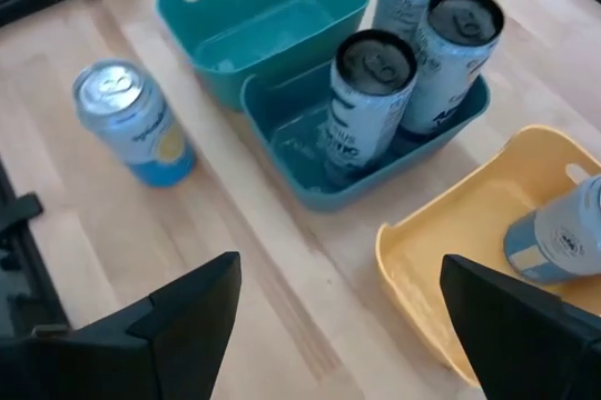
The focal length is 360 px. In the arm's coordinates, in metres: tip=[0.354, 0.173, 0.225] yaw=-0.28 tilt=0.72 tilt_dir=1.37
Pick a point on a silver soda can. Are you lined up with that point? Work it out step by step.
Silver soda can: at (372, 73)
Where the gripper would land if lowered straight down: (335, 312)
Error right in the picture ≈ 0.026 m
Error up in the picture ≈ 0.139 m
Picture right, in the arm's axes = (cos(yaw), sin(yaw)) = (cos(-0.28), sin(-0.28)) = (0.961, -0.276)
Picture up, in the arm's axes = (-sin(yaw), cos(yaw)) = (0.276, 0.961)
Move = error right × picture right + error up × picture up = 0.026 × (0.961, -0.276) + 0.139 × (0.276, 0.961) = (0.063, 0.126) m
Target = tip + move = (0.354, 0.173) + (0.063, 0.126) = (0.417, 0.299) m
Length of the move = √(0.063² + 0.126²) = 0.141 m
Lined up (within 0.02 m)? 0.141 ≥ 0.02, so no
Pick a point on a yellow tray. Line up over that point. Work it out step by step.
Yellow tray: at (459, 226)
Where the gripper would land if lowered straight down: (335, 312)
Error right in the picture ≈ 0.124 m
Error up in the picture ≈ 0.082 m
Picture right, in the arm's axes = (cos(yaw), sin(yaw)) = (cos(-0.28), sin(-0.28)) = (0.961, -0.276)
Picture up, in the arm's axes = (-sin(yaw), cos(yaw)) = (0.276, 0.961)
Move = error right × picture right + error up × picture up = 0.124 × (0.961, -0.276) + 0.082 × (0.276, 0.961) = (0.142, 0.045) m
Target = tip + move = (0.354, 0.173) + (0.142, 0.045) = (0.496, 0.218) m
Length of the move = √(0.142² + 0.045²) = 0.149 m
Already lined up (within 0.02 m)? 0.149 ≥ 0.02, so no
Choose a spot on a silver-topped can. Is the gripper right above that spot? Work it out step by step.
Silver-topped can: at (392, 21)
Where the gripper would land if lowered straight down: (335, 312)
Error right in the picture ≈ 0.049 m
Error up in the picture ≈ 0.216 m
Picture right, in the arm's axes = (cos(yaw), sin(yaw)) = (cos(-0.28), sin(-0.28)) = (0.961, -0.276)
Picture up, in the arm's axes = (-sin(yaw), cos(yaw)) = (0.276, 0.961)
Move = error right × picture right + error up × picture up = 0.049 × (0.961, -0.276) + 0.216 × (0.276, 0.961) = (0.107, 0.194) m
Target = tip + move = (0.354, 0.173) + (0.107, 0.194) = (0.461, 0.367) m
Length of the move = √(0.107² + 0.194²) = 0.222 m
Lined up (within 0.02 m)? 0.222 ≥ 0.02, so no
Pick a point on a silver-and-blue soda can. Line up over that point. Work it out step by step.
Silver-and-blue soda can: at (592, 235)
Where the gripper would land if lowered straight down: (335, 312)
Error right in the picture ≈ 0.172 m
Error up in the picture ≈ 0.043 m
Picture right, in the arm's axes = (cos(yaw), sin(yaw)) = (cos(-0.28), sin(-0.28)) = (0.961, -0.276)
Picture up, in the arm's axes = (-sin(yaw), cos(yaw)) = (0.276, 0.961)
Move = error right × picture right + error up × picture up = 0.172 × (0.961, -0.276) + 0.043 × (0.276, 0.961) = (0.177, -0.006) m
Target = tip + move = (0.354, 0.173) + (0.177, -0.006) = (0.531, 0.167) m
Length of the move = √(0.177² + (-0.006)²) = 0.177 m
Already lined up (within 0.02 m)? 0.177 ≥ 0.02, so no
